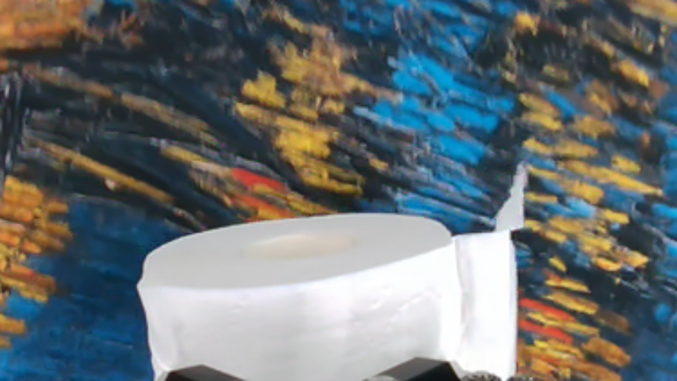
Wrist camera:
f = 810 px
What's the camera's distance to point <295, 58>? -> approx. 361 millimeters
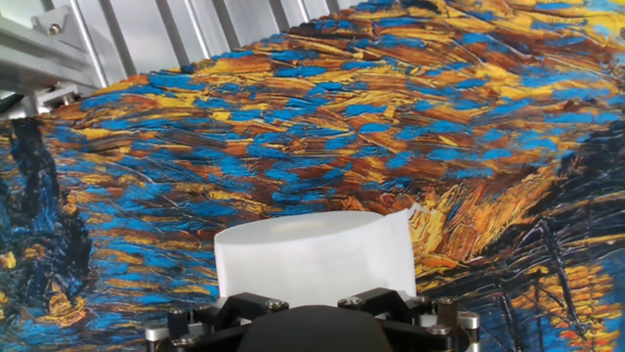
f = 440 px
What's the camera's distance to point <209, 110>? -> approx. 329 millimeters
